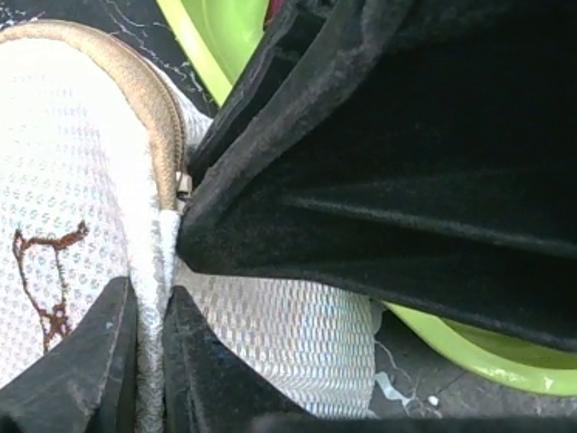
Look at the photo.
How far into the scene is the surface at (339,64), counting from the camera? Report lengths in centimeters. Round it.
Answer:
around 8 centimeters
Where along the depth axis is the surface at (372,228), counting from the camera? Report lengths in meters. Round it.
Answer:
around 0.12 meters
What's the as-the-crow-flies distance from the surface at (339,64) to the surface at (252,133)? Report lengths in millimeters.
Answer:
around 30 millimeters
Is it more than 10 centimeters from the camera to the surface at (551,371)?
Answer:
yes
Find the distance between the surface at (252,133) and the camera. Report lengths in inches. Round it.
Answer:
around 4 inches
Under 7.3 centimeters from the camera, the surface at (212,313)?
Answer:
no
